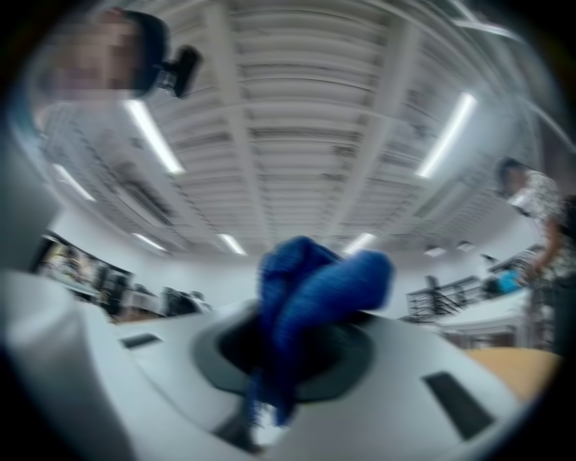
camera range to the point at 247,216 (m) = 3.0
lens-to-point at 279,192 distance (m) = 2.4
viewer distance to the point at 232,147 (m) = 1.6
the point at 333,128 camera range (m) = 1.4
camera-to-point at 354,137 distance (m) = 1.5
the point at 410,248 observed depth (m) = 3.6
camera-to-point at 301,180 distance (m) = 2.1
